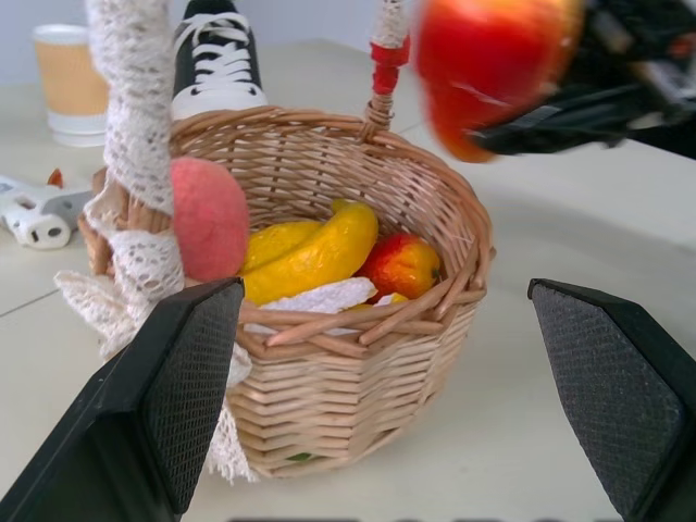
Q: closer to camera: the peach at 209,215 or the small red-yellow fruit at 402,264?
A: the peach
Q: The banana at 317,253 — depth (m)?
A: 0.235 m
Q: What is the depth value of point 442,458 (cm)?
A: 21.0 cm
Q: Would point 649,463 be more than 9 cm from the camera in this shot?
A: no
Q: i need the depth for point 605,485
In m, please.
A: 0.074 m
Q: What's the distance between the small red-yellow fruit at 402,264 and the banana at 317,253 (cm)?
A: 5.1 cm
